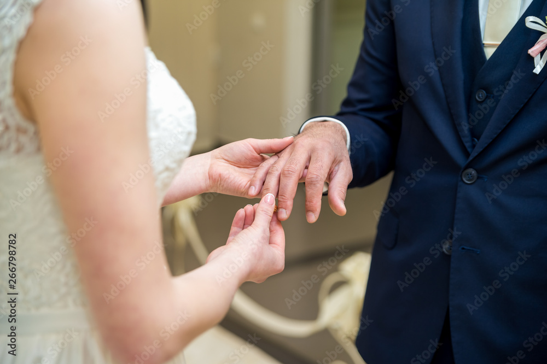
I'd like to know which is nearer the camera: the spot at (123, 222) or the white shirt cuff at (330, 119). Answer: The spot at (123, 222).
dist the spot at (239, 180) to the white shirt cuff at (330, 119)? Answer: 19.2cm.
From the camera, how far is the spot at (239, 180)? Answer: 101.8cm.
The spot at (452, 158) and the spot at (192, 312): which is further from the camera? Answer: The spot at (452, 158).
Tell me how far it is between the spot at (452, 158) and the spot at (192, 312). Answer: 46.8cm.
